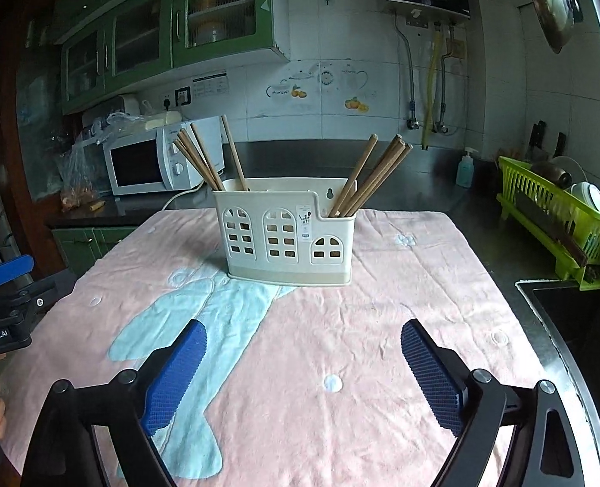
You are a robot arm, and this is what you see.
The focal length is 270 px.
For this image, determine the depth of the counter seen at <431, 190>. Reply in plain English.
Maybe 841mm.

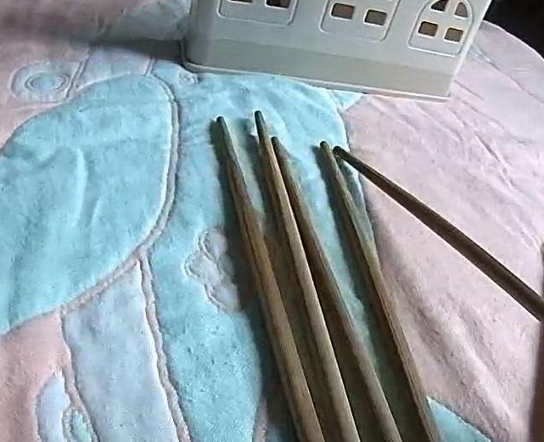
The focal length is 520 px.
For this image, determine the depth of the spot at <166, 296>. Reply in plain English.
Maybe 180mm.

